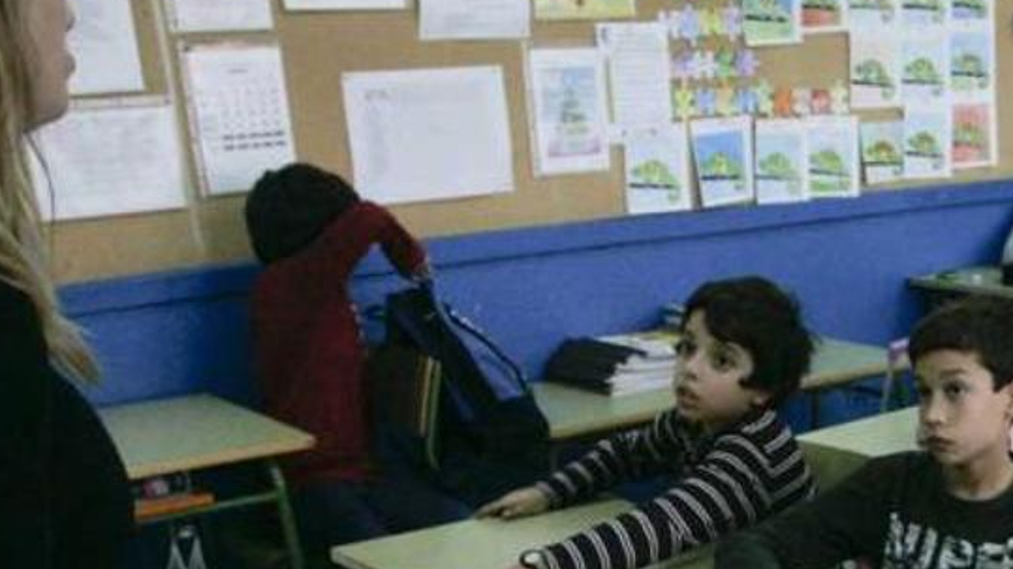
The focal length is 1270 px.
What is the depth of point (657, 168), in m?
3.701
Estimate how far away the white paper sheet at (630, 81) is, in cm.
365.6
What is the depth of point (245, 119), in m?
3.020
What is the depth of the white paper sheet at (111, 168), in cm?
285.9
